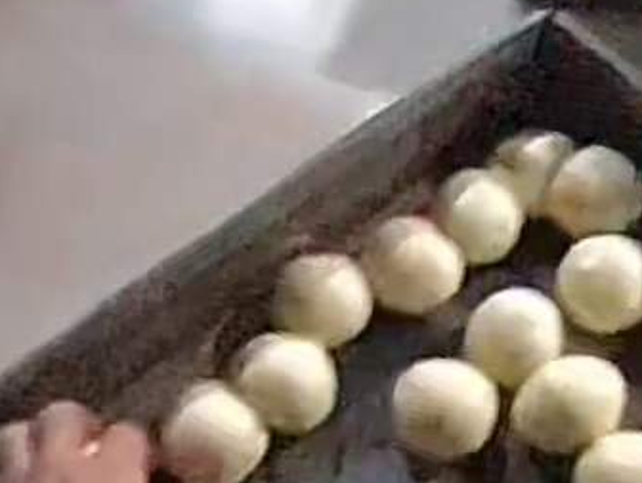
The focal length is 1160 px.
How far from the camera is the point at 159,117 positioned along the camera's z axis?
2.829 ft

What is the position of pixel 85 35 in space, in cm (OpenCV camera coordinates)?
(-15.8, -13.8, 83.3)

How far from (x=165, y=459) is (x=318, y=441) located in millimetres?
75

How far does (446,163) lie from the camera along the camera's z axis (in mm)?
647

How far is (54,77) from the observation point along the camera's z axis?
0.827 metres

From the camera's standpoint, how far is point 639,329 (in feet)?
1.976

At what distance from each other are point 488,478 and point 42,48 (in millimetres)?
446

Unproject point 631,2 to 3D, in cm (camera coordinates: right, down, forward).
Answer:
(19.4, -15.0, 72.4)

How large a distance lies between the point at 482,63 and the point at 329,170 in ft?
0.341

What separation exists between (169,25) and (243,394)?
14.61 inches

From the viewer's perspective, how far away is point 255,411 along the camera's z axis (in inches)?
22.41

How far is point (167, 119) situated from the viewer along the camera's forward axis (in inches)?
34.04

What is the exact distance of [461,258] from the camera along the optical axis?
61.0cm

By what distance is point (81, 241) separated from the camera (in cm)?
84.8

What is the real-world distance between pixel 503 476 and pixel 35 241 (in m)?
0.411

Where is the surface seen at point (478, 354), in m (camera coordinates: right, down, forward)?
(0.079, 0.057, 0.577)

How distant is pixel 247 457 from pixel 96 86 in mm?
369

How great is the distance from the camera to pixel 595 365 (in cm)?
55.6
